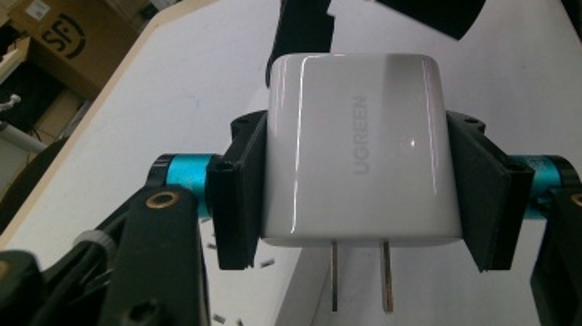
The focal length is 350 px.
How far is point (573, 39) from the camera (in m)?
0.201
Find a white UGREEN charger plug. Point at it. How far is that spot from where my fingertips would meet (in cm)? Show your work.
Where the fingertips would meet: at (352, 157), depth ~ 11.4 cm
White UGREEN charger plug: at (358, 186), depth ~ 7.7 cm
Ahead = object depth - fingertip depth = 7.7 - 11.4 = -3.7 cm
Right of the fingertips ~ -0.2 cm
Down from the fingertips ~ 0.4 cm
Total distance = sqrt(ahead**2 + right**2 + down**2) = sqrt((-3.7)**2 + (-0.2)**2 + 0.4**2) = 3.7 cm
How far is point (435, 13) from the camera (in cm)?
8.9
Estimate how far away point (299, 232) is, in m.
0.075
